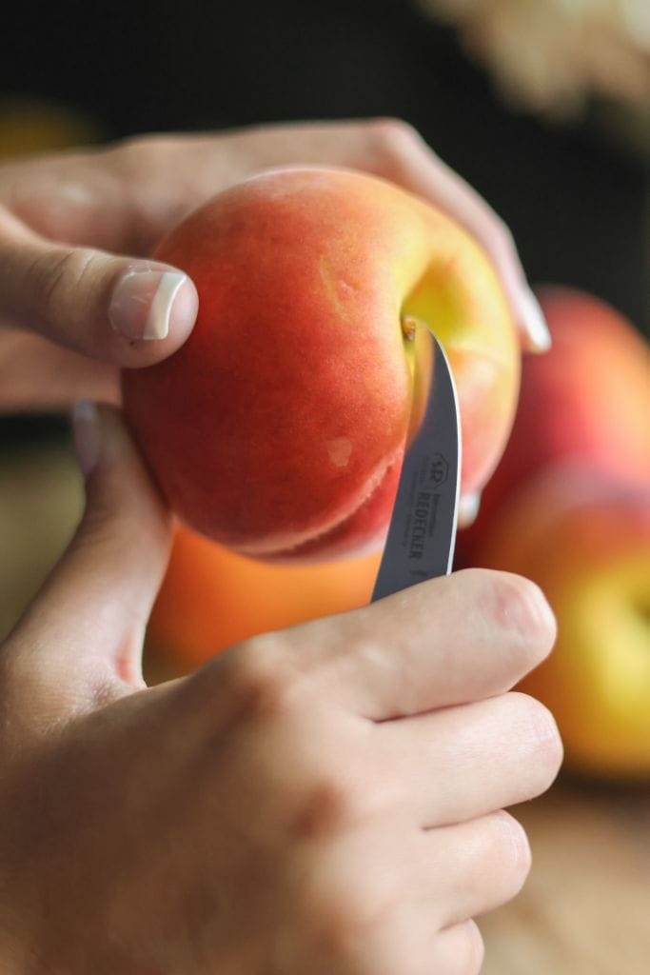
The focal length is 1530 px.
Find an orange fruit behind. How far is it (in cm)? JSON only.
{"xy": [244, 598], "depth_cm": 40.7}
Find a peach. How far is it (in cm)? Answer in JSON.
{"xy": [316, 361], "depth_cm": 27.2}
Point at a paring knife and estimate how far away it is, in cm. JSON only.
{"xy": [424, 478], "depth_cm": 26.8}
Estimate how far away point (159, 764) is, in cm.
25.3
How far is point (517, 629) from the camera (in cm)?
26.2
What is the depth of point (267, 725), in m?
0.247
